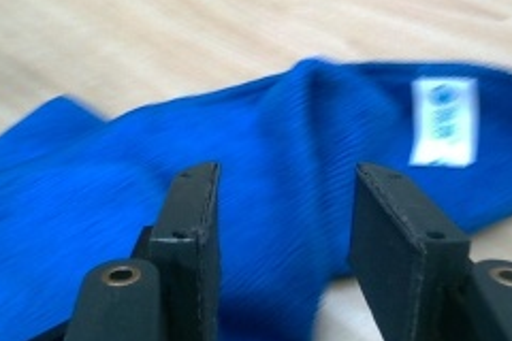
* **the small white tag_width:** 23 mm
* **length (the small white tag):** 34 mm
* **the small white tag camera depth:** 176 mm
